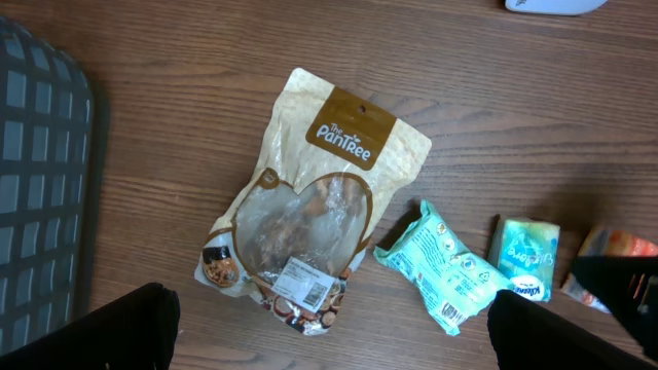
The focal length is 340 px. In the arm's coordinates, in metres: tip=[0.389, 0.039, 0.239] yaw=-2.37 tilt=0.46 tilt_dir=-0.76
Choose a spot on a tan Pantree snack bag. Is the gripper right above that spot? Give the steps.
Tan Pantree snack bag: pixel (343, 153)
Where the gripper would land: (332, 222)
Error right in the image ~ 0.010 m
Error up in the image ~ 0.064 m
Image right, in the arm's axes = (cos(yaw), sin(yaw)) = (cos(-2.37), sin(-2.37)) = (-0.717, -0.697)
Image up, in the arm's axes = (-sin(yaw), cos(yaw)) = (0.697, -0.717)
Move = error right * image right + error up * image up = 0.010 * (-0.717, -0.697) + 0.064 * (0.697, -0.717) = (0.037, -0.053) m
Goal = tip + move = (0.389, 0.039) + (0.037, -0.053) = (0.426, -0.014) m
Length of the move = sqrt(0.037**2 + (-0.053)**2) = 0.065 m
Lined up (within 0.02 m)? 0.065 >= 0.02, so no
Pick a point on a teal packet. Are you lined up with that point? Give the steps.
Teal packet: pixel (458, 281)
Where the gripper would land: (332, 222)
Error right in the image ~ 0.117 m
Error up in the image ~ -0.053 m
Image right, in the arm's axes = (cos(yaw), sin(yaw)) = (cos(-2.37), sin(-2.37)) = (-0.717, -0.697)
Image up, in the arm's axes = (-sin(yaw), cos(yaw)) = (0.697, -0.717)
Move = error right * image right + error up * image up = 0.117 * (-0.717, -0.697) + (-0.053) * (0.697, -0.717) = (-0.121, -0.044) m
Goal = tip + move = (0.389, 0.039) + (-0.121, -0.044) = (0.268, -0.005) m
Length of the move = sqrt((-0.121)**2 + (-0.044)**2) = 0.129 m
Lined up (within 0.02 m)? 0.129 >= 0.02, so no
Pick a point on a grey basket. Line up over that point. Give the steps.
Grey basket: pixel (46, 101)
Where the gripper would land: (332, 222)
Error right in the image ~ -0.216 m
Error up in the image ~ 0.095 m
Image right, in the arm's axes = (cos(yaw), sin(yaw)) = (cos(-2.37), sin(-2.37)) = (-0.717, -0.697)
Image up, in the arm's axes = (-sin(yaw), cos(yaw)) = (0.697, -0.717)
Move = error right * image right + error up * image up = -0.216 * (-0.717, -0.697) + 0.095 * (0.697, -0.717) = (0.221, 0.082) m
Goal = tip + move = (0.389, 0.039) + (0.221, 0.082) = (0.610, 0.121) m
Length of the move = sqrt(0.221**2 + 0.082**2) = 0.236 m
Lined up already (within 0.02 m)? 0.236 >= 0.02, so no
